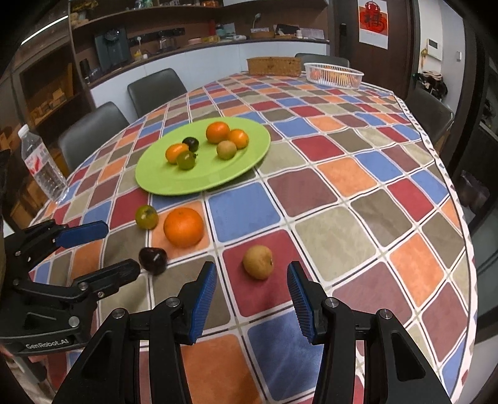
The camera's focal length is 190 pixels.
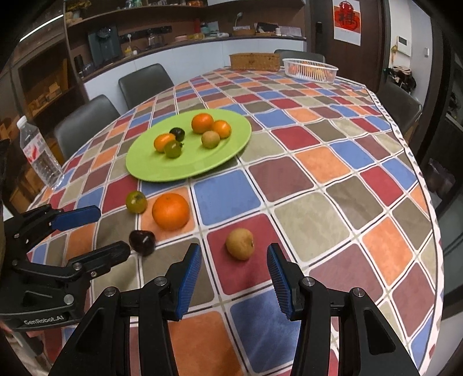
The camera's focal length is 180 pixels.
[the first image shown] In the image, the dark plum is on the left.
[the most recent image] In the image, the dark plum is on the left.
